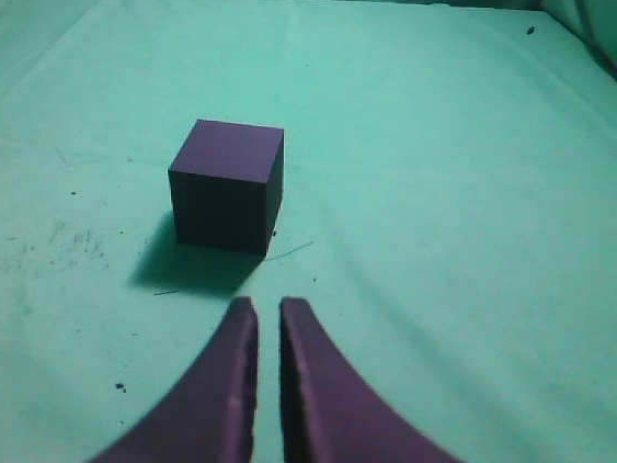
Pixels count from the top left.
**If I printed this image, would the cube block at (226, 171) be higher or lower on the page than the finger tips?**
higher

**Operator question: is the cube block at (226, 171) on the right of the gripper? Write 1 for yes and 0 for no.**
0

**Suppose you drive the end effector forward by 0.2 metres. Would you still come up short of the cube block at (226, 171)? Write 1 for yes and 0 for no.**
0

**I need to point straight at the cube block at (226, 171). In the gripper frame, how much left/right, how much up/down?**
0.017 metres to the left; 0.041 metres down

